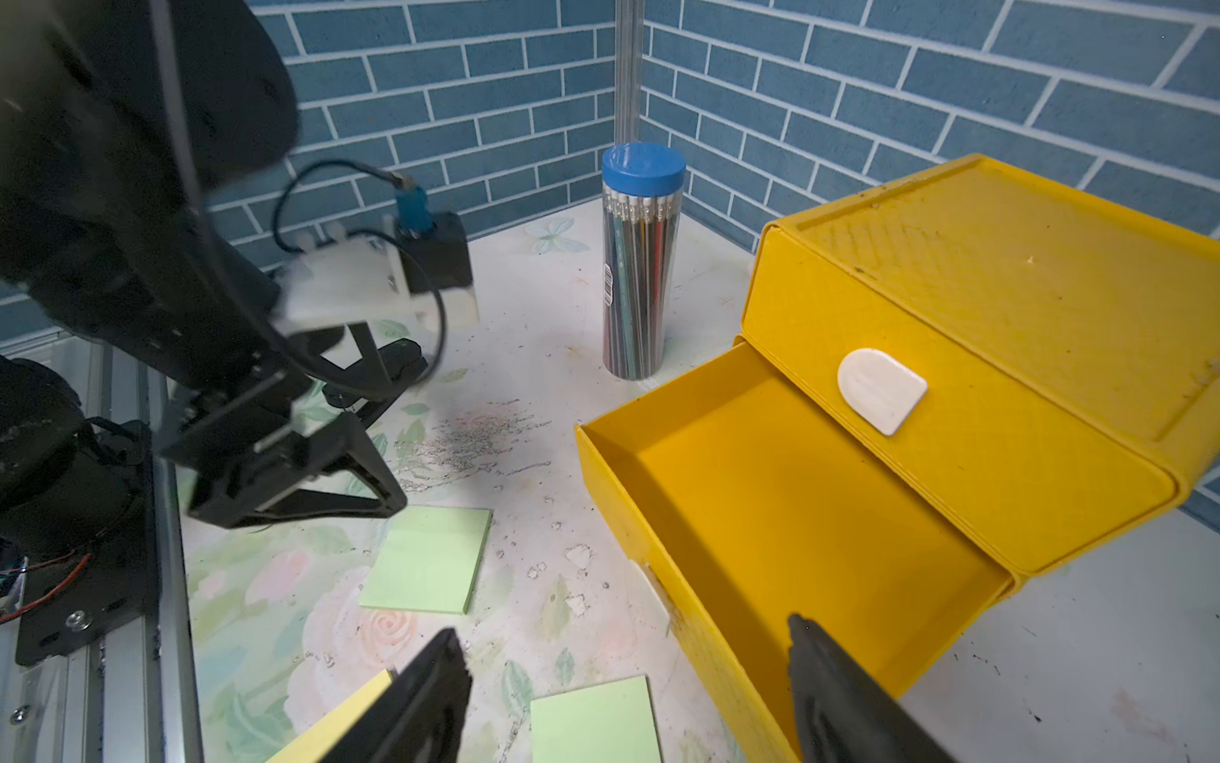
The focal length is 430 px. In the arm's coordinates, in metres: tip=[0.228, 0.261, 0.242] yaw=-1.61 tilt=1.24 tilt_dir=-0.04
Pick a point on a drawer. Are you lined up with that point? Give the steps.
Drawer: pixel (957, 317)
Going straight down, the gripper lands: below the image
Offset right in the image ≈ 0.146 m
Offset up in the image ≈ 0.130 m
Image right, in the arm's axes = (cos(yaw), sin(yaw)) = (cos(-1.61), sin(-1.61)) = (-0.039, -0.999)
Image up, in the arm's axes = (-sin(yaw), cos(yaw)) = (0.999, -0.039)
Move = offset right * image right + offset up * image up = 0.146 * (-0.039, -0.999) + 0.130 * (0.999, -0.039) = (0.124, -0.151) m
New position = tip + move = (0.228, 0.261) + (0.124, -0.151) = (0.352, 0.110) m
Distance to move = sqrt(0.124^2 + (-0.151)^2) = 0.195 m
Lined up (within 0.02 m)? 0.195 >= 0.02, so no
